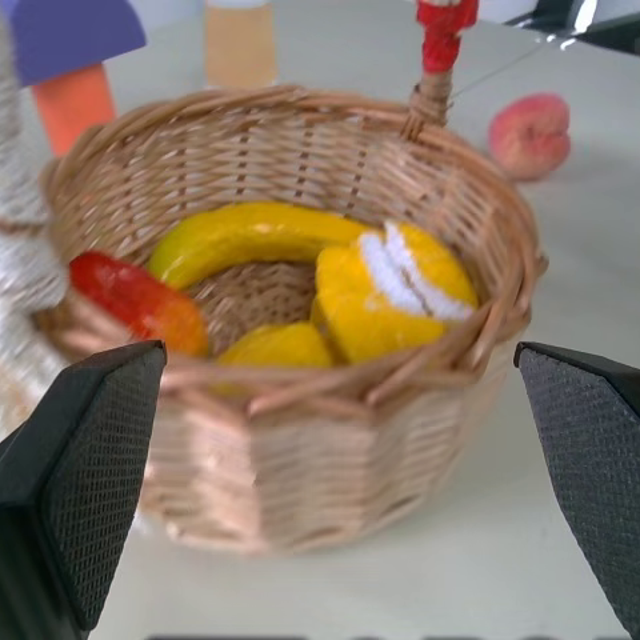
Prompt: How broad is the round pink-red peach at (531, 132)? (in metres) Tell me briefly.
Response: Probably around 0.057 meters.

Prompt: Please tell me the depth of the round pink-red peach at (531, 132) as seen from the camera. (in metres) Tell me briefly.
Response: Maybe 0.374 meters.

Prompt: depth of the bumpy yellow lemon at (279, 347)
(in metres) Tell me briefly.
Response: Around 0.219 meters.

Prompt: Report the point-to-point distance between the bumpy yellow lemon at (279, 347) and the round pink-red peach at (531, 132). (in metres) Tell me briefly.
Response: I get 0.276 meters.

